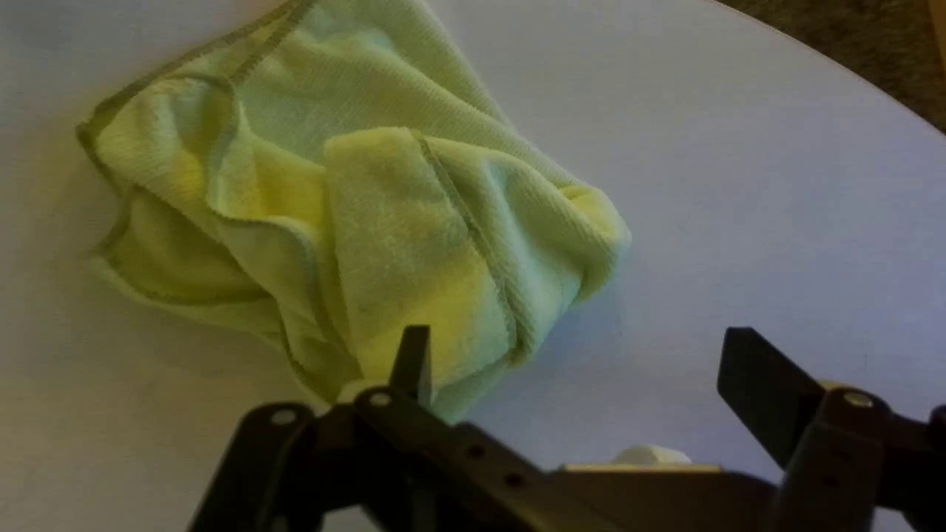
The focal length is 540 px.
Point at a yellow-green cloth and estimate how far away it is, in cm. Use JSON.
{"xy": [349, 211], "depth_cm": 20.4}
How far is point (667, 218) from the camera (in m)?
0.293
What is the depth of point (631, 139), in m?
0.289
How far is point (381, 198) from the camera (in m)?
0.203
